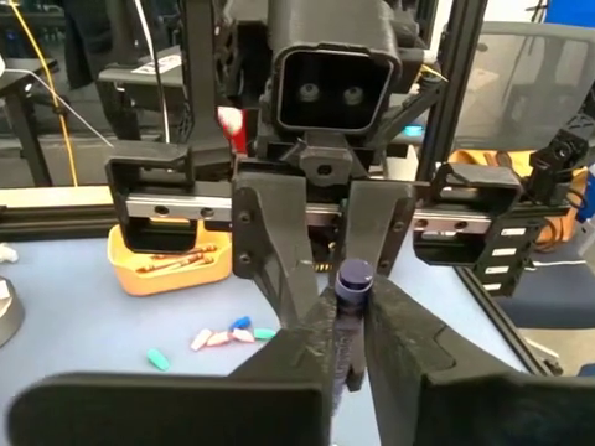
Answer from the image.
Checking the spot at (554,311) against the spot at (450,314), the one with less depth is the spot at (450,314).
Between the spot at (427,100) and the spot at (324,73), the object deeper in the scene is the spot at (427,100).
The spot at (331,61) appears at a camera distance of 6.0 in.
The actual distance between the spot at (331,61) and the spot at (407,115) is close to 17.8 in.
